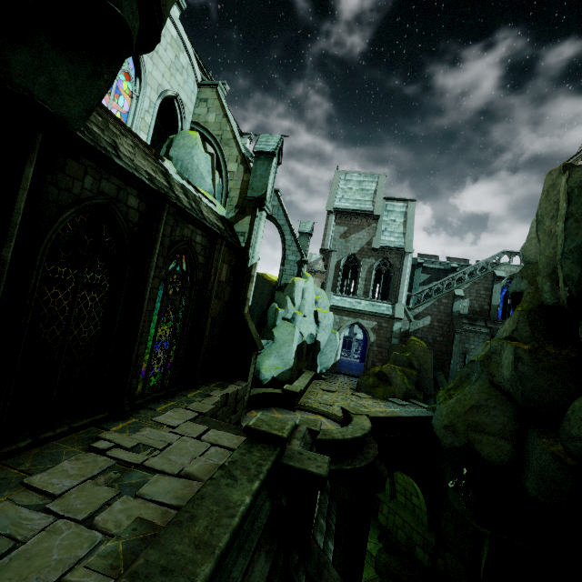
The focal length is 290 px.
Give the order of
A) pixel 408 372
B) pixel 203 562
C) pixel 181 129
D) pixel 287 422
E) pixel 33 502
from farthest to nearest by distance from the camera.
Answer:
1. pixel 408 372
2. pixel 181 129
3. pixel 287 422
4. pixel 33 502
5. pixel 203 562

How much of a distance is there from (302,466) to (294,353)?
15.6 meters

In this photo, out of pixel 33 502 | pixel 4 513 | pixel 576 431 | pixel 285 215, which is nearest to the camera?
pixel 4 513

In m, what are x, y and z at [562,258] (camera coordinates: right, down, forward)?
(8.90, -1.06, 9.54)

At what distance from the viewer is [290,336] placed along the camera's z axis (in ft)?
72.1

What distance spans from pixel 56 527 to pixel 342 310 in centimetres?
2578

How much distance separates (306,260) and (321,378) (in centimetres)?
978

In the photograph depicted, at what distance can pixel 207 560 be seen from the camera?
2918 mm

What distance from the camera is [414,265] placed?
30.9 meters

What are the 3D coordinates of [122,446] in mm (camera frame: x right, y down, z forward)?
(-3394, 3120, 5855)

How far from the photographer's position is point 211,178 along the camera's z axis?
14133 mm

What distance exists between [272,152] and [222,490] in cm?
1302

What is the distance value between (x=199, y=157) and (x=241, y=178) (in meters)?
2.15

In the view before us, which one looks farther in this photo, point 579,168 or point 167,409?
point 579,168

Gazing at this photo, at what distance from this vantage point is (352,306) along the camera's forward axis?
2797cm

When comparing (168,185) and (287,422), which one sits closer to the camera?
(287,422)

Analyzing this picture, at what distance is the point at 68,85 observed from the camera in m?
3.57

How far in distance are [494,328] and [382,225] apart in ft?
45.5

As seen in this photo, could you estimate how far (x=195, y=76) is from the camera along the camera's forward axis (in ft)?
47.3

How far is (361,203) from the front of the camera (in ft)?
97.9

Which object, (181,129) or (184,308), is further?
(181,129)

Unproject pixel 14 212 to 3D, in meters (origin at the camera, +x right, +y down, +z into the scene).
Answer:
(-4.18, -1.19, 4.39)

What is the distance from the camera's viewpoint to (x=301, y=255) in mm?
24766
